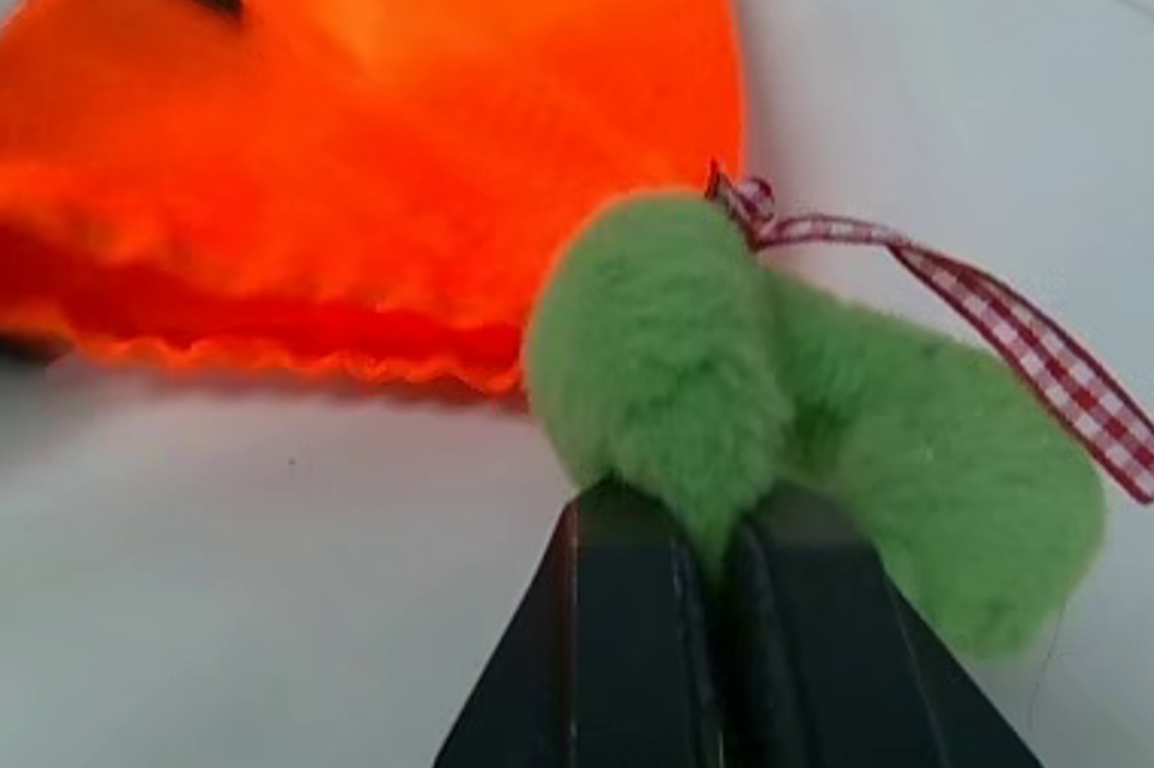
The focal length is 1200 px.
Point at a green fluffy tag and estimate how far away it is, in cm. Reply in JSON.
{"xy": [696, 377], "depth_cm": 9.2}
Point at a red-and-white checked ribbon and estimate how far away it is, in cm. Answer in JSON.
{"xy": [1009, 332], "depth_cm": 11.9}
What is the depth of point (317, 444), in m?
0.189
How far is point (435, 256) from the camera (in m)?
0.198
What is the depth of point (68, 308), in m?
0.186
